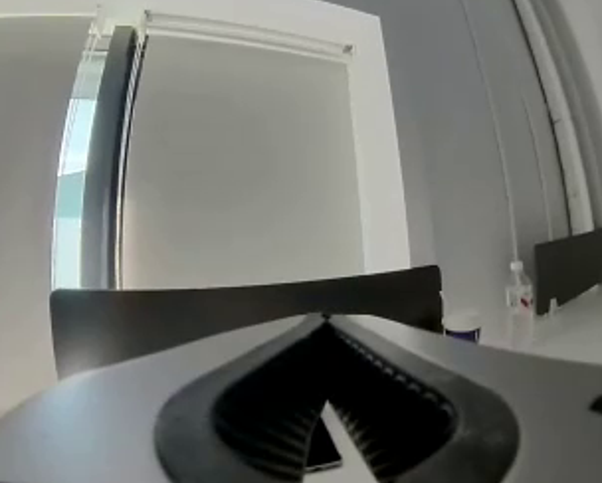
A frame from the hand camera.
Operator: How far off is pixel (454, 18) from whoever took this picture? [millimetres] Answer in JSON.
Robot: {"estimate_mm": 908}
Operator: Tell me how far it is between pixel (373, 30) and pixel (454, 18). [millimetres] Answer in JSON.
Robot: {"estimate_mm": 481}
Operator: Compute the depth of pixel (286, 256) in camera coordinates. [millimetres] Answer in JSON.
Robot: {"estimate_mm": 842}
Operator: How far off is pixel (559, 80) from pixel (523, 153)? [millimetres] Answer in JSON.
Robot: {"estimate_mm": 579}
